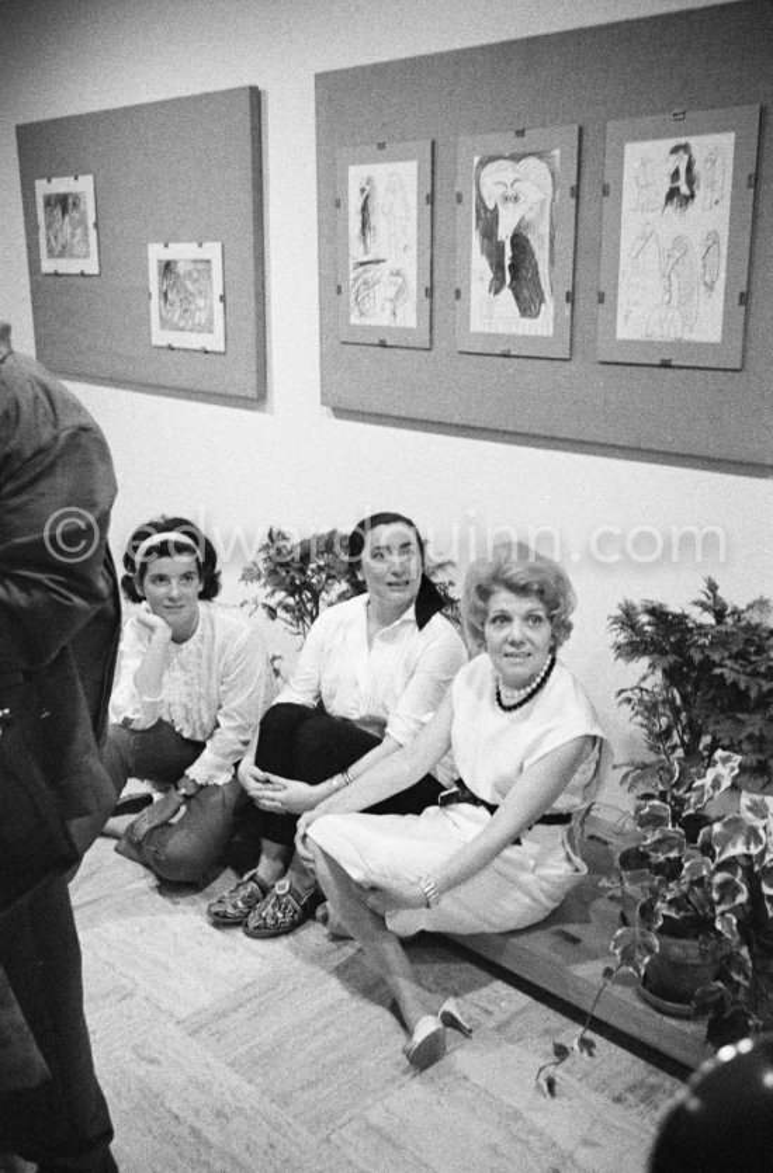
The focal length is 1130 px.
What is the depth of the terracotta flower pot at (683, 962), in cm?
242.4
